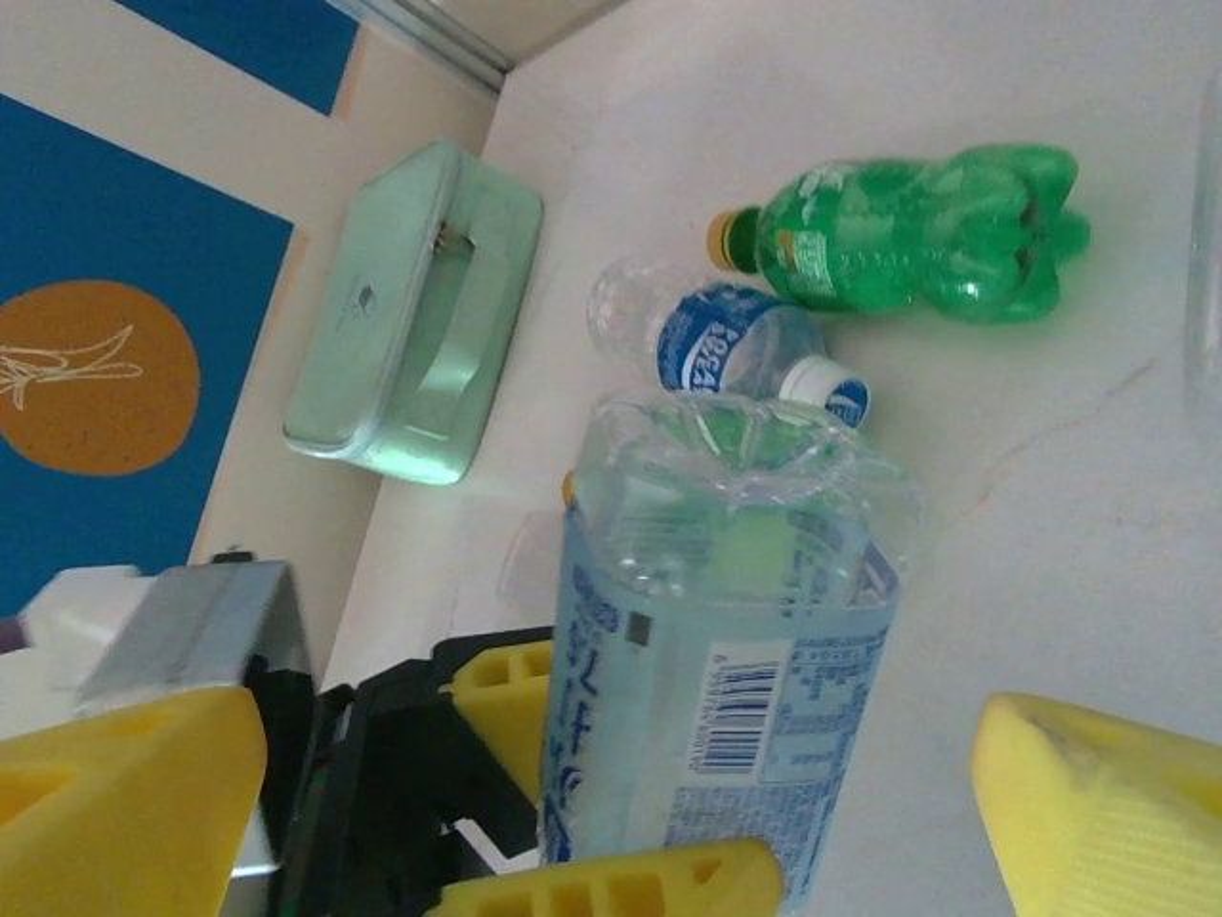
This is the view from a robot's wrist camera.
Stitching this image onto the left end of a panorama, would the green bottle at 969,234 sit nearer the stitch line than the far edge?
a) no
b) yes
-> b
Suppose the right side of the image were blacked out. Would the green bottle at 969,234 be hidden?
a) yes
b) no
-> a
